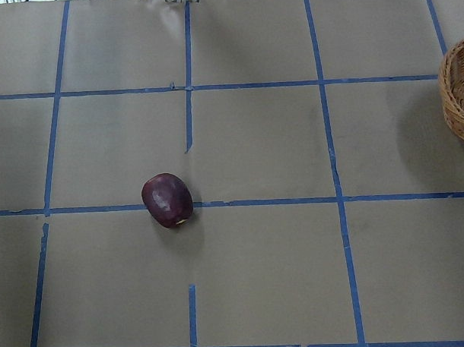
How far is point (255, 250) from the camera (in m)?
0.842
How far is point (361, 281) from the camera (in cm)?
81.7
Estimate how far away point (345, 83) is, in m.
0.967
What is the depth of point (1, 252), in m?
0.868
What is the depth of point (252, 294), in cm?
81.6
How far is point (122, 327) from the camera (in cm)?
80.5
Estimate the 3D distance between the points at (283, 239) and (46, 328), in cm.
39.4
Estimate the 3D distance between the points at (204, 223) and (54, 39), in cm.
49.1
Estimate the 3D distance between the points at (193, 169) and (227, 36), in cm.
30.3
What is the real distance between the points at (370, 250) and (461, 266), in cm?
13.8
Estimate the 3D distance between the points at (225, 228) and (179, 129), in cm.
20.6
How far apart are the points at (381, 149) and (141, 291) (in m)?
0.475
